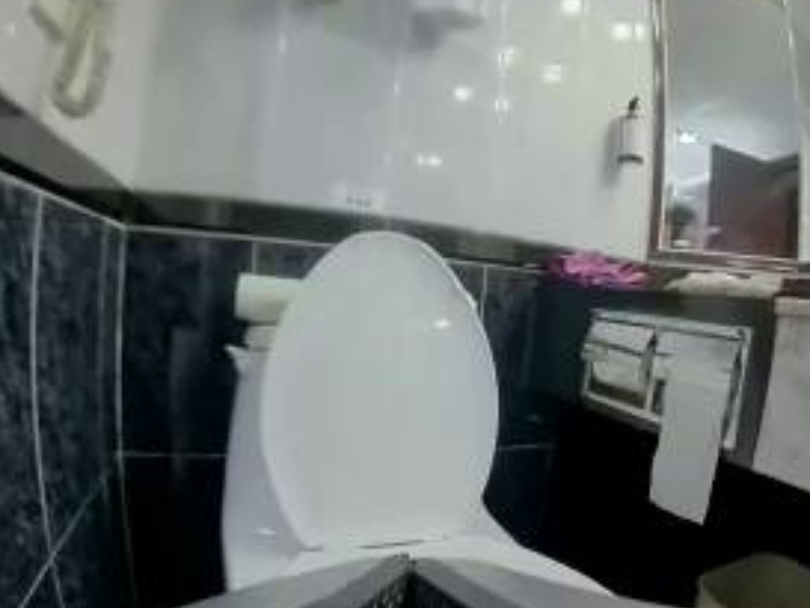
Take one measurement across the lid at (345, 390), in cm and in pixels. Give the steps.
True size ~ 34.8 cm
Opposite edges: (262, 390), (494, 390)
Size in the image = 494 - 262 = 232 px
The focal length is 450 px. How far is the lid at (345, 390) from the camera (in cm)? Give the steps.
Distance from the camera = focal length * true size / size in the image = 450 * 34.8 / 232 = 67.5 cm
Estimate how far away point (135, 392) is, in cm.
72.3
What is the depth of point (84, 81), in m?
0.326
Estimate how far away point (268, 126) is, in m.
0.745
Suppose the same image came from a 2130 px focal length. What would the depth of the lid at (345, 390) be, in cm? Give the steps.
Distance from the camera = focal length * true size / size in the image = 2130 * 34.8 / 232 = 319.5 cm
